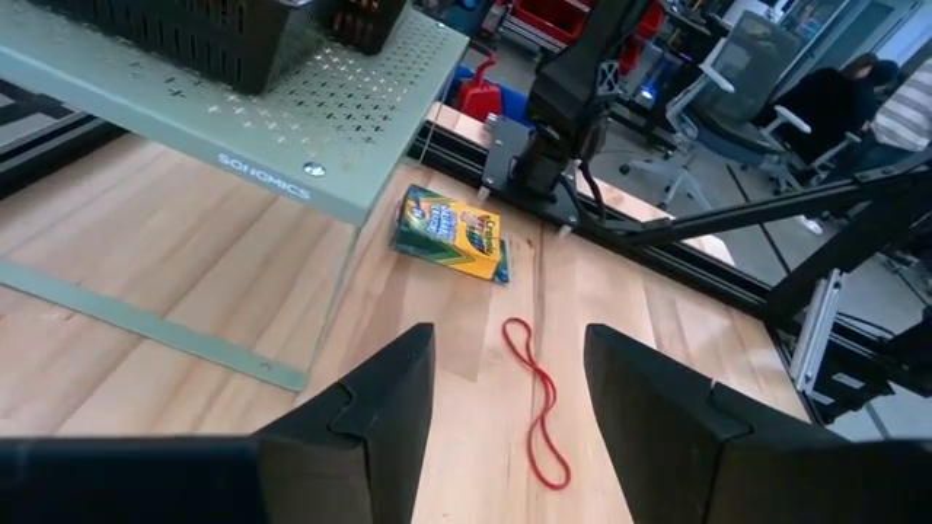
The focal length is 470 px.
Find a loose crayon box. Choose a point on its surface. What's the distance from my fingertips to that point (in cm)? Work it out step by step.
Where the fingertips would meet: at (513, 348), depth ~ 11.0 cm
Loose crayon box: at (455, 237), depth ~ 43.6 cm
Forward = object depth - fingertip depth = 43.6 - 11.0 = 32.6 cm
Right of the fingertips ~ -2.4 cm
Down from the fingertips ~ -4.5 cm
Total distance = sqrt(forward**2 + right**2 + down**2) = sqrt(32.6**2 + (-2.4)**2 + (-4.5)**2) = 33.0 cm
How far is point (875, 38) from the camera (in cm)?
327.8
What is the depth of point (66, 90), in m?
0.188
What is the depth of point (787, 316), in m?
0.604
